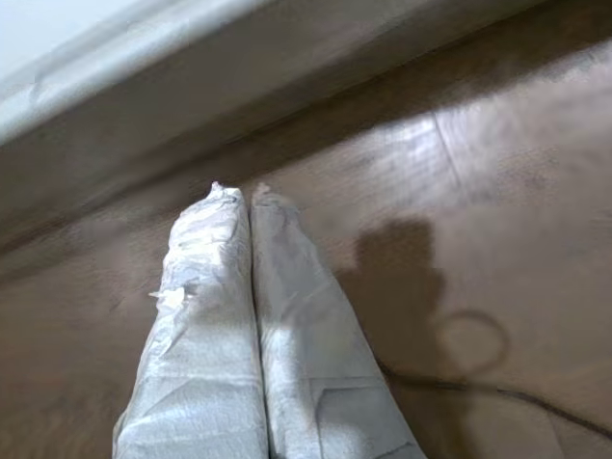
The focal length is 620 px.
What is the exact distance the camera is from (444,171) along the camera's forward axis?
85.8cm

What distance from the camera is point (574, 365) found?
2.806 feet

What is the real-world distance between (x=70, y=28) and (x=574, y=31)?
0.701 metres

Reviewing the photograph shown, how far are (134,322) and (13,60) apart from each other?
0.708 m

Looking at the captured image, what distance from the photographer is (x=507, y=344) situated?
866 millimetres

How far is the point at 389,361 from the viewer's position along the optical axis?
0.865 metres

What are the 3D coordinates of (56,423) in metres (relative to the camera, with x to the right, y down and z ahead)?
(-0.422, 0.330, 0.988)

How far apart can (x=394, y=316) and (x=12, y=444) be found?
2.268 ft

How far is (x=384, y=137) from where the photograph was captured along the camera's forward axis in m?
0.866

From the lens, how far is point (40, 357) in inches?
38.60

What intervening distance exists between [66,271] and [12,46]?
28.83 inches

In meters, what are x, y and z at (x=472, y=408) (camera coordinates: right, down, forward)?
(0.218, 0.240, 0.877)

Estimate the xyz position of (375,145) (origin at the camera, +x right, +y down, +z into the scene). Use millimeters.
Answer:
(88, -113, 869)

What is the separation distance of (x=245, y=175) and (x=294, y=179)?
0.232ft

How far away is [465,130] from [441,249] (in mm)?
156

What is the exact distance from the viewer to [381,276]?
885mm

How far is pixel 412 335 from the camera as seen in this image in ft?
2.905

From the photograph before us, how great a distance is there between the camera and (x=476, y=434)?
0.879 meters
